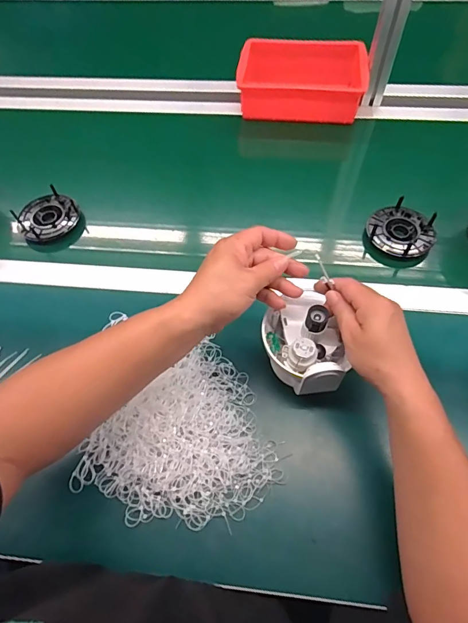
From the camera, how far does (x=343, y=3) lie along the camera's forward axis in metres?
1.060

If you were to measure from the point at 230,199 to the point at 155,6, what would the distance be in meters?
0.659

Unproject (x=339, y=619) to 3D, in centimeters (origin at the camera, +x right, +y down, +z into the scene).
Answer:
(14.6, 42.9, 53.4)

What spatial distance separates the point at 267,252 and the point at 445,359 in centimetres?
29.1

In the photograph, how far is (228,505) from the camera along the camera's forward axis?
423 millimetres

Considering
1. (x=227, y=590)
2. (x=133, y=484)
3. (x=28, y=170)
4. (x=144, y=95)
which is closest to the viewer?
(x=227, y=590)

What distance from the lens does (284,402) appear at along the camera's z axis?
1.584ft

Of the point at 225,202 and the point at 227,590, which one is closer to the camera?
the point at 227,590

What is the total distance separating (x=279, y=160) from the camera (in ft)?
3.322

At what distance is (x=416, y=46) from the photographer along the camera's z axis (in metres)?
1.546

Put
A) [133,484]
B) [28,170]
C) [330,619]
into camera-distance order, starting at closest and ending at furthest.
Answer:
[133,484] < [330,619] < [28,170]

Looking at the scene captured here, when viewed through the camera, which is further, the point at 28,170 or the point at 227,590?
the point at 28,170

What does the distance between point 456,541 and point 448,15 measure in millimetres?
1823

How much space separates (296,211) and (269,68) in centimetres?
38.2

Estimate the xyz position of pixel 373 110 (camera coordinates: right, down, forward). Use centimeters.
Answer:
(28.1, -40.8, 77.8)

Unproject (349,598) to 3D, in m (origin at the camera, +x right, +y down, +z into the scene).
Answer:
(0.116, 0.287, 0.385)

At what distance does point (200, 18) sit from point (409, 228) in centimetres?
102.2

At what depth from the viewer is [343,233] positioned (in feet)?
3.494

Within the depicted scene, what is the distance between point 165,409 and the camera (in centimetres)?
45.0

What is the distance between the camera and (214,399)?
1.541 ft

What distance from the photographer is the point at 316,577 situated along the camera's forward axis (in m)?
0.395

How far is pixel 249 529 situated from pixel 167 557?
0.091 m

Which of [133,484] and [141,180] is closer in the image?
[133,484]
